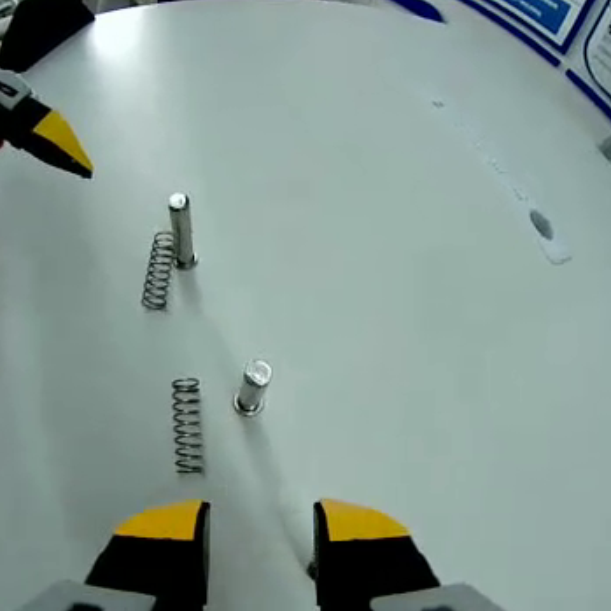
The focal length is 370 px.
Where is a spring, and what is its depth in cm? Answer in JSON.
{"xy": [188, 387], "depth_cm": 20.3}
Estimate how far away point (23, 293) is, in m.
0.215
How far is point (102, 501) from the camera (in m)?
0.171
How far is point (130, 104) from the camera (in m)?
0.312
